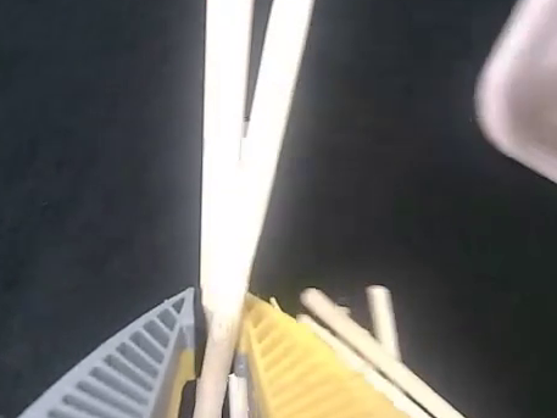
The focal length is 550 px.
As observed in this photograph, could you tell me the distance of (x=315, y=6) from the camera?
0.160m

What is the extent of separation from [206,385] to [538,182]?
0.117 meters

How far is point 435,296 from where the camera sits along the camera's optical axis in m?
0.171

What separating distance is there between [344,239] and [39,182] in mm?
88

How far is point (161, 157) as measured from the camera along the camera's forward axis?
6.12 inches

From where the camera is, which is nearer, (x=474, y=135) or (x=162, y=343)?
(x=162, y=343)

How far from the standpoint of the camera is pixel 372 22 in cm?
16.3

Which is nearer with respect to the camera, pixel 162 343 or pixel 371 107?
pixel 162 343

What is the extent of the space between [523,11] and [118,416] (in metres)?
0.156

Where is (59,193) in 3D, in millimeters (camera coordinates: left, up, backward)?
(60, 4, -151)

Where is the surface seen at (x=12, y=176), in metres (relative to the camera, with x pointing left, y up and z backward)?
(0.072, 0.009, -0.149)

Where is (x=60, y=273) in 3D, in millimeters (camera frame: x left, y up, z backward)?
(61, -18, -153)

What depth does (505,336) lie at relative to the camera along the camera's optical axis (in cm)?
17.5

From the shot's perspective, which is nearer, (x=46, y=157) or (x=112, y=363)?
(x=112, y=363)

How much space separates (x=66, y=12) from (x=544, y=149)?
0.137 meters

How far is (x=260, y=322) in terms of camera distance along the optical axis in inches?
4.75

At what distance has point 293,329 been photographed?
117mm

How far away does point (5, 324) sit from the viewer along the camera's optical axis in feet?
0.495

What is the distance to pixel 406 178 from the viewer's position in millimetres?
167

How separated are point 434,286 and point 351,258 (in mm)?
28

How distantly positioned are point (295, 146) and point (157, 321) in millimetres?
71
